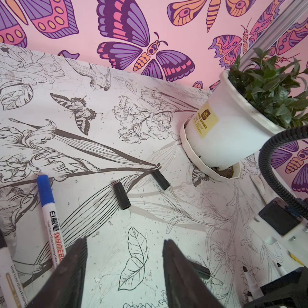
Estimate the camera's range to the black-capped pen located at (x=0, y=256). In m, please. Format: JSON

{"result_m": 0.132}

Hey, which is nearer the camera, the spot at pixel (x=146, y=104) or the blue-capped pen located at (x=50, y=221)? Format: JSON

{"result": "blue-capped pen located at (x=50, y=221)"}

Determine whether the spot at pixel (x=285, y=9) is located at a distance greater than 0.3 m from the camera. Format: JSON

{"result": true}

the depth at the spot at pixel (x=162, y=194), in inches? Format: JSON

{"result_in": 11.6}

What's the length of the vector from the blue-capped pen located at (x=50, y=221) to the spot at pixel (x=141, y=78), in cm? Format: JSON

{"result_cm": 41.9}

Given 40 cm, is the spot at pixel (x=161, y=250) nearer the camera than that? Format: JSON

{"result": true}

